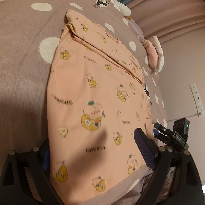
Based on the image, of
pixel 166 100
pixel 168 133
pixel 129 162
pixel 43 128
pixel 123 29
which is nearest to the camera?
pixel 43 128

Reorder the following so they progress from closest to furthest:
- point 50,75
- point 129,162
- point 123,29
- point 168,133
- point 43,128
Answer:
point 43,128 < point 50,75 < point 129,162 < point 168,133 < point 123,29

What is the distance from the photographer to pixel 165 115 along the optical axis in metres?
0.633

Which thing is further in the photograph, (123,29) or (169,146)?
(123,29)

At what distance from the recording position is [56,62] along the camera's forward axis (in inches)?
4.66

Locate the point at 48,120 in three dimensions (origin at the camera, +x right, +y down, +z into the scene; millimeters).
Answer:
(-58, 19, 93)

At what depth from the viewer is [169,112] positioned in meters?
0.963

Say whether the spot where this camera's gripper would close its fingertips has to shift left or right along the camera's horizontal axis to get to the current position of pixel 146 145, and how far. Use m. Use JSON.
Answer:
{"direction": "right", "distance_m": 0.045}

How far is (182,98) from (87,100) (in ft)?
4.072

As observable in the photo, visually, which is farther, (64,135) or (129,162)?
(129,162)

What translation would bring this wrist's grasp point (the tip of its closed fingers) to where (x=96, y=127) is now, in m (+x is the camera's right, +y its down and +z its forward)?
(-0.006, 0.002, 0.009)

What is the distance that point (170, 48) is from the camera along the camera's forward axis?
42.64 inches

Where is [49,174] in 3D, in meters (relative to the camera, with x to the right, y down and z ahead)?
(-0.059, 0.080, 0.073)

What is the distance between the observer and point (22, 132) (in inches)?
2.70

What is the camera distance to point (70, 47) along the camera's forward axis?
147mm

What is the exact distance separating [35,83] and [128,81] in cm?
24.3

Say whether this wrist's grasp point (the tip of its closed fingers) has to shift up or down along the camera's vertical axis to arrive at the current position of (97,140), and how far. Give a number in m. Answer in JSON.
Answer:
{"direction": "down", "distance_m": 0.019}

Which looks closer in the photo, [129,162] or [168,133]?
[129,162]

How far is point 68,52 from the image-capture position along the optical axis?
0.141 m

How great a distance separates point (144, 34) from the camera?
3.712 feet

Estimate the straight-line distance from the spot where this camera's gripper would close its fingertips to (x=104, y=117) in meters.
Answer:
0.029

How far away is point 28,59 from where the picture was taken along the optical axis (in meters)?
0.090

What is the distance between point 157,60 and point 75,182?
2.575 feet

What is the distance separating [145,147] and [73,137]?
81 millimetres

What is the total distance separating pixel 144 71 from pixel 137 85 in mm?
223

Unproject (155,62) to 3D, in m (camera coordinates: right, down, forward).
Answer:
(0.393, -0.297, 0.598)

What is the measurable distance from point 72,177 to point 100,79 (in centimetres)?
16.8
